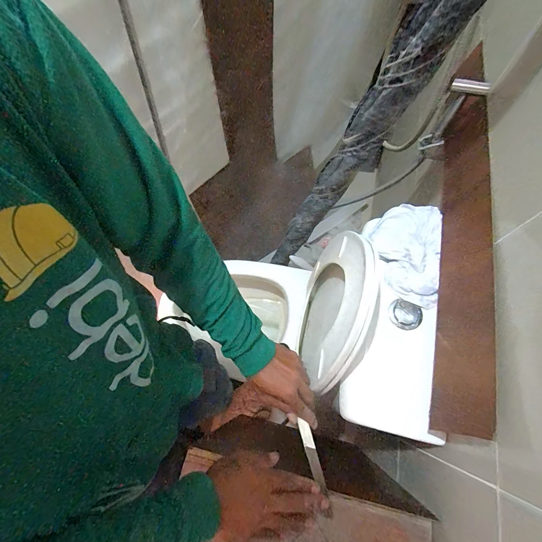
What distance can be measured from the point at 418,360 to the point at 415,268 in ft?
0.503

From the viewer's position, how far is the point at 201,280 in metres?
0.374

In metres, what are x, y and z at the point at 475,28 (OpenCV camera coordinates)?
(0.390, -0.464, 0.551)

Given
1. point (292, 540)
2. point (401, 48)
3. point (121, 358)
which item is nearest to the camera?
point (121, 358)

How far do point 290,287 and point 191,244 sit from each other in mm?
595

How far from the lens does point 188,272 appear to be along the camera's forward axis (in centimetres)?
36.6

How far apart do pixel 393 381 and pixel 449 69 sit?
69.5 centimetres

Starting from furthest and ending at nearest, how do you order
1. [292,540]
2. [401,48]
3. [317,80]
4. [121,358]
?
[317,80]
[292,540]
[401,48]
[121,358]

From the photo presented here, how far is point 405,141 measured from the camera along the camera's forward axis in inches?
32.21

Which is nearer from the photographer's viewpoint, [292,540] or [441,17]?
[441,17]

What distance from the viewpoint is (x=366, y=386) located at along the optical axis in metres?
0.477

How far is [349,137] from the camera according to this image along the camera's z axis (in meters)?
0.525

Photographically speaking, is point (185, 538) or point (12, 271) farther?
point (185, 538)

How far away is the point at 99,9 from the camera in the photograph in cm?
37.1

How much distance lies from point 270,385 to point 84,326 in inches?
11.56

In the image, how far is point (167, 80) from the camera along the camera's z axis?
48.3cm

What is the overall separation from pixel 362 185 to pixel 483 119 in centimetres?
31.9

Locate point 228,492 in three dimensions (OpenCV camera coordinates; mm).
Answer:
(-58, 303, 394)

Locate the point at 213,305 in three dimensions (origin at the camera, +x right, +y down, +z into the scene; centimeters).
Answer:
(-7.9, 4.8, 40.0)

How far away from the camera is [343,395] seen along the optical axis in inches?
18.78

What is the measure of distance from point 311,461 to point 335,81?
3.157 feet

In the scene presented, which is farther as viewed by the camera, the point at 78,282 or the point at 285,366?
the point at 285,366

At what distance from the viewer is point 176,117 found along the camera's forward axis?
537mm
